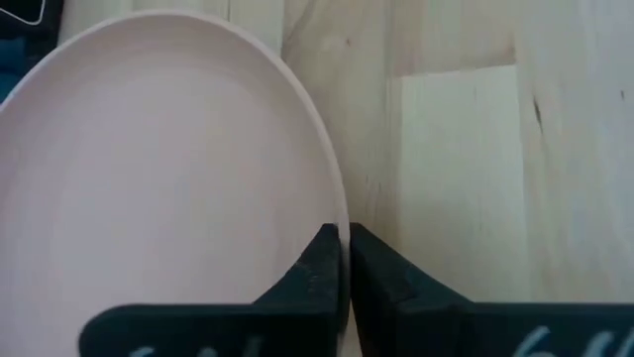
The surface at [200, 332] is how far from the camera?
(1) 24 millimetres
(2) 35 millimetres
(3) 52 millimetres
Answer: 2
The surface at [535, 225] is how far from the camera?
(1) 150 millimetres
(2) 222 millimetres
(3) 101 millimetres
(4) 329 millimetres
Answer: 3
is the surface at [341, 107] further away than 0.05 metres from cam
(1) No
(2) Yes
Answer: 2
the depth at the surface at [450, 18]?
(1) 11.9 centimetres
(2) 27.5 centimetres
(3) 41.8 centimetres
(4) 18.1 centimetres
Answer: 1
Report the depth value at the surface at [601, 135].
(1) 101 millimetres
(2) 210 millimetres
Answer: 1
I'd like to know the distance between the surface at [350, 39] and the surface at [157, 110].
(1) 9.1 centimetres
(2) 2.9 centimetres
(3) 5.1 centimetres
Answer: 1
